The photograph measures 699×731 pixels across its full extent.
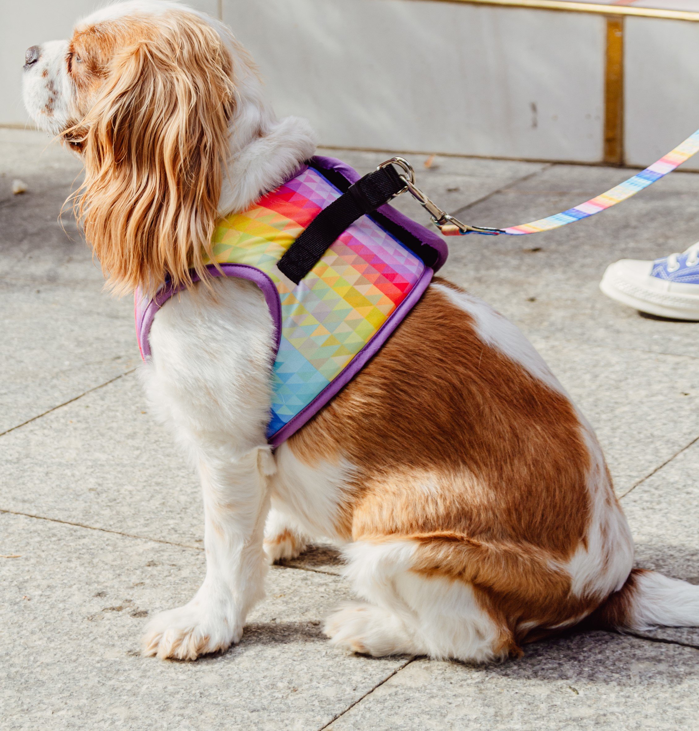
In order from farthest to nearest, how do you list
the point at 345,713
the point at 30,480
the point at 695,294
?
the point at 695,294 > the point at 30,480 > the point at 345,713

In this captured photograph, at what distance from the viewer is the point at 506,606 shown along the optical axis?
2.68 m

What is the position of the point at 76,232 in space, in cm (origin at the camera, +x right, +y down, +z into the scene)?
(-188, -92, 670)

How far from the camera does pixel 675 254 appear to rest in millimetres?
5199

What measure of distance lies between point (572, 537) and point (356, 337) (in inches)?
32.0

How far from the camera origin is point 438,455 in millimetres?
2654

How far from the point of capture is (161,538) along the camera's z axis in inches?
138

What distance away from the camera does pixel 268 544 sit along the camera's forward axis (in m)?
3.39

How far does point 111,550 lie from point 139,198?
1389 millimetres

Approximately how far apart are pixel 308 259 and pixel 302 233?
0.08m

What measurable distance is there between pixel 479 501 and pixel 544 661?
0.53 meters

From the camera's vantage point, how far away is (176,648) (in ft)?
9.23

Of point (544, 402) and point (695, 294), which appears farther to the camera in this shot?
point (695, 294)

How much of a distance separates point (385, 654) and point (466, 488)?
581 millimetres

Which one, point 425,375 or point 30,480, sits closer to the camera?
point 425,375

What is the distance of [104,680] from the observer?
9.00ft

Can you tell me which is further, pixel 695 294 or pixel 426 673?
pixel 695 294

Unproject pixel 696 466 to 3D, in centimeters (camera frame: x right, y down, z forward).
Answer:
(134, 39, 377)

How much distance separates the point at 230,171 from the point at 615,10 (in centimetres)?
591

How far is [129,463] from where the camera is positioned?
4008 millimetres

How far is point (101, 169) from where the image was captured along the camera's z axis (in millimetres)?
2660

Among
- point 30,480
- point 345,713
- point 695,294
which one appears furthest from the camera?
point 695,294

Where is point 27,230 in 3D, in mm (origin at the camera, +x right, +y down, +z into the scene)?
(-2259, -943, 6824)
